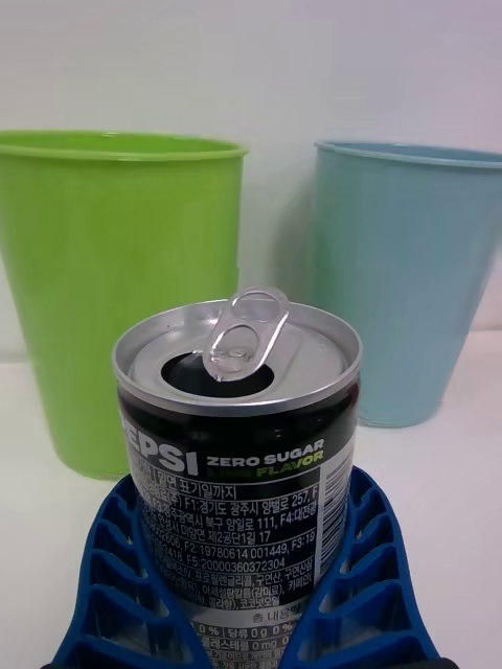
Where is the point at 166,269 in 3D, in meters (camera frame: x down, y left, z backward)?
(-0.038, 0.046, -0.229)

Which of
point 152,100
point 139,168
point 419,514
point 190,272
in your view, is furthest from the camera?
point 152,100

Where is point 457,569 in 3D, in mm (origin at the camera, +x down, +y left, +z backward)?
(143, -128, -251)

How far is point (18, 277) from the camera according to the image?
9.14 inches

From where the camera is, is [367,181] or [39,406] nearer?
[367,181]

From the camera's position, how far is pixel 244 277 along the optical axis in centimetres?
44.2

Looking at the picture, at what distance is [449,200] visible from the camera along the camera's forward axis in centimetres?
26.8

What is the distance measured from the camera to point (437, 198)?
0.879 ft

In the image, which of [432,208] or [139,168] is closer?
[139,168]

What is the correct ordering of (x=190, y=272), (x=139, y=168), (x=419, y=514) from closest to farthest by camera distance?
(x=139, y=168) < (x=190, y=272) < (x=419, y=514)

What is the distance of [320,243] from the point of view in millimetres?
334

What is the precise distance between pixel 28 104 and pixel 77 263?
20.9 centimetres

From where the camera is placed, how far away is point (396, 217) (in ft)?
0.924

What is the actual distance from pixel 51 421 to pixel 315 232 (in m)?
0.251

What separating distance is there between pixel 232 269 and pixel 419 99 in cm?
26.7

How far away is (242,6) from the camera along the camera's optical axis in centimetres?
32.4

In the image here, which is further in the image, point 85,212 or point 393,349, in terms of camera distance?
point 393,349

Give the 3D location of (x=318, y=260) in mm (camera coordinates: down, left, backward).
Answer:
(-63, -57, -342)

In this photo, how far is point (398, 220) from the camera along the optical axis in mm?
282

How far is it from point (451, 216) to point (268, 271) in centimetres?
20.5

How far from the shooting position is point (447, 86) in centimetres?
38.1

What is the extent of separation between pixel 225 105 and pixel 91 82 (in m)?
0.110

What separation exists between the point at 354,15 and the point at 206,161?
9.63 inches
